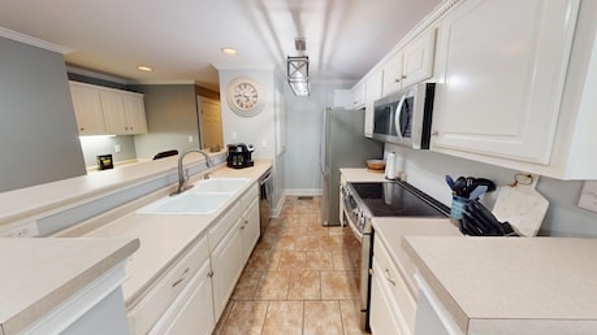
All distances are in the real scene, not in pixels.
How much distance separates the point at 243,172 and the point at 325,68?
6.10ft

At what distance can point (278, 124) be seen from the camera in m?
3.37

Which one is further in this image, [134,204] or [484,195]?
[134,204]

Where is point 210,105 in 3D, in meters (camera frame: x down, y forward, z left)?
(-1.44, 5.05, 1.90)

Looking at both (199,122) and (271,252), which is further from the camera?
(199,122)

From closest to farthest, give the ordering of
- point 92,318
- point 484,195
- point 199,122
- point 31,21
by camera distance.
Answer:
point 92,318, point 484,195, point 31,21, point 199,122

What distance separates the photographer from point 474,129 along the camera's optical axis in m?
0.90

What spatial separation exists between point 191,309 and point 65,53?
3240 millimetres

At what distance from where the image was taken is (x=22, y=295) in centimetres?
51

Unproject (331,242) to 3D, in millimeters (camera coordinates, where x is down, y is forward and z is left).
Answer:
(873, 2801, -437)

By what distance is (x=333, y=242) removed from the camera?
2.80 meters

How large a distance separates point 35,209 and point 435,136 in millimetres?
1973

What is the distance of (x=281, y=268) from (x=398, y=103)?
1913 millimetres

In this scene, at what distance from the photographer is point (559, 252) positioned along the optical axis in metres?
0.69

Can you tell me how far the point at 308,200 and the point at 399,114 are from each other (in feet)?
9.35

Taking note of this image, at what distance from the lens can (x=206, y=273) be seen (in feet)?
4.90

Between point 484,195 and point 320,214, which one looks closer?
point 484,195

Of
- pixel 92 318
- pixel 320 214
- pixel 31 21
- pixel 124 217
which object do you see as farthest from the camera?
pixel 320 214

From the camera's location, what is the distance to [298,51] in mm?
2295

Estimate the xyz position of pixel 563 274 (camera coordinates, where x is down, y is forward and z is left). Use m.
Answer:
(0.29, 0.60, -0.74)

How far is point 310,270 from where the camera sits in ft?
7.64

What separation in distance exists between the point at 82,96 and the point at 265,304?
3888 mm

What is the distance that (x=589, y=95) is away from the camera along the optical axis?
526 millimetres
